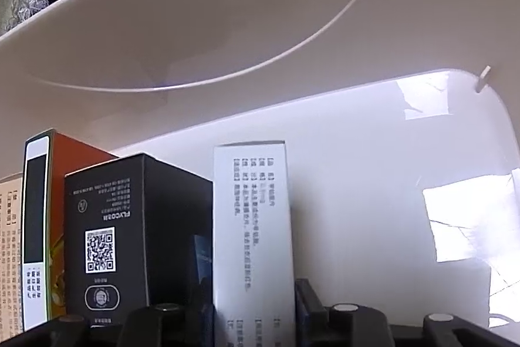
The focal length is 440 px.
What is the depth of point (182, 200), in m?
0.162
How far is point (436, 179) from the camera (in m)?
0.183
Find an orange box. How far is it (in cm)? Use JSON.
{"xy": [3, 258], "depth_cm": 17.8}
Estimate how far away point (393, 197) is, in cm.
18.9
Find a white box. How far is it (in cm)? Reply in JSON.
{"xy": [255, 241], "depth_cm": 12.3}
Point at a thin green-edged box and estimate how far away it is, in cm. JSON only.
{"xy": [36, 229], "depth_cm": 15.7}
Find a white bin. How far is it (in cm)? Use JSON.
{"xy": [205, 0], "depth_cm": 15.4}
